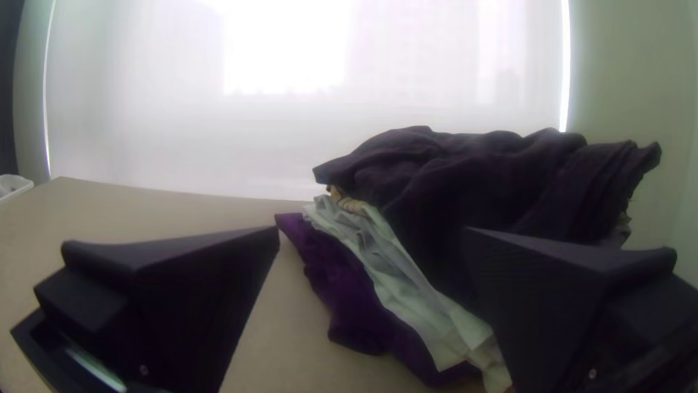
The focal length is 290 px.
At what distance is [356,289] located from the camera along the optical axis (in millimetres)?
251

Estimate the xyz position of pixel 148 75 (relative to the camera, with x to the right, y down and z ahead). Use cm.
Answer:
(-56.0, -30.5, 60.8)

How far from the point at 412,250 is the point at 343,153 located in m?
0.511

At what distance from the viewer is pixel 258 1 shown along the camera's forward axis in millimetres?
545

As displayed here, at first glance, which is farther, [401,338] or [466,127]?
[466,127]

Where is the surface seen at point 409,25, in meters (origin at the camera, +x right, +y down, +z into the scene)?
(0.133, -0.382, 0.563)

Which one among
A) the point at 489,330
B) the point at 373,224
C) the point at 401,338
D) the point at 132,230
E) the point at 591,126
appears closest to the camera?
the point at 489,330

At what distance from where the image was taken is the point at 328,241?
0.321 meters

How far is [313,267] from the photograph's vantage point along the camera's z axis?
0.318 meters

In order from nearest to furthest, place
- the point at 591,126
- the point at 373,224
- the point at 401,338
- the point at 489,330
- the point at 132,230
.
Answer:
the point at 489,330, the point at 401,338, the point at 373,224, the point at 132,230, the point at 591,126

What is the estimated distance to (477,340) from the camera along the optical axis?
14.3cm

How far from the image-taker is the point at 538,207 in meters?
0.136

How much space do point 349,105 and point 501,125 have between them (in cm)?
37.5

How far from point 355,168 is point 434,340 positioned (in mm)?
185

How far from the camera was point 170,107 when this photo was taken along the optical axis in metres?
0.636

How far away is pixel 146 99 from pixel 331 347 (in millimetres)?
779

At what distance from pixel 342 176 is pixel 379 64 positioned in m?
0.396

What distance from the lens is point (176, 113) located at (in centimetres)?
64.1

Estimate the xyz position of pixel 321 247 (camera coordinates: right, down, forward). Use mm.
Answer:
(-31, 58, 324)

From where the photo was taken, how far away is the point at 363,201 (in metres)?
0.275

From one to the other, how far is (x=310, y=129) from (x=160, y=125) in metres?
0.427

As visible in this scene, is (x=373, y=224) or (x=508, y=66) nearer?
(x=373, y=224)
